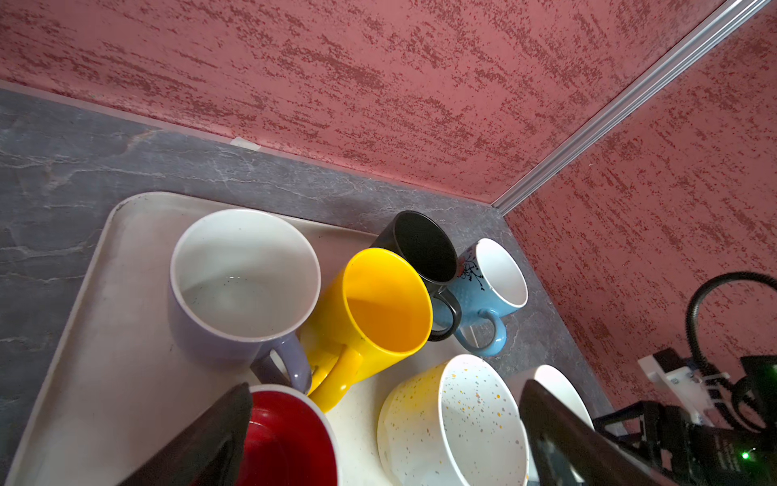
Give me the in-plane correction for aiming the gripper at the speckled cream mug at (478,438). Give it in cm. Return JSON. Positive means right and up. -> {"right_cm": 8.3, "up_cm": -16.2}
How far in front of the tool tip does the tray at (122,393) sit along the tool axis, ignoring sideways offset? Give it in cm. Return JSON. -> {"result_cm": 5.4}
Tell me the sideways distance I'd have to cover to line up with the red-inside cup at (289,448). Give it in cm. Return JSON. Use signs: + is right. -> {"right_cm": -6.3}
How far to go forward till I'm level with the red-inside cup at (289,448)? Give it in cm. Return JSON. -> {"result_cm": 4.5}
